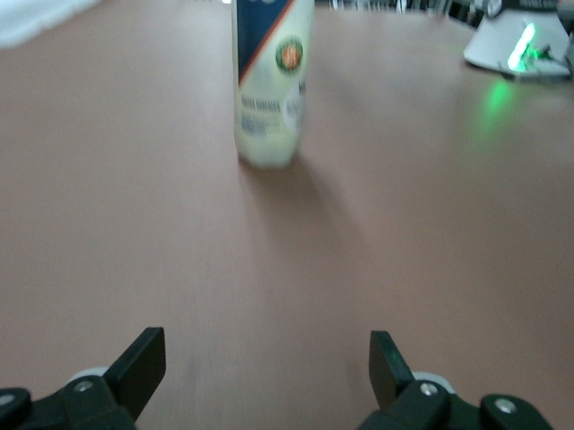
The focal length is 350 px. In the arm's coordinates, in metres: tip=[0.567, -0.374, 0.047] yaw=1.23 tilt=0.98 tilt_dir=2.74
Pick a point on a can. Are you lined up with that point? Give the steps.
Can: at (272, 81)
Where the gripper would land if lowered vertically: (266, 395)
Offset right in the image ~ -0.006 m
Offset up in the image ~ 0.241 m
Image right, in the arm's axes = (cos(yaw), sin(yaw)) = (cos(1.23), sin(1.23)) = (0.334, 0.942)
Image up, in the arm's axes = (-sin(yaw), cos(yaw)) = (-0.942, 0.334)
Move = offset right * image right + offset up * image up = -0.006 * (0.334, 0.942) + 0.241 * (-0.942, 0.334) = (-0.229, 0.075) m
Goal = tip + move = (0.567, -0.374) + (-0.229, 0.075) = (0.338, -0.299) m
Length of the move = sqrt((-0.229)**2 + 0.075**2) = 0.241 m
Lined up (within 0.02 m)? 0.241 >= 0.02, so no
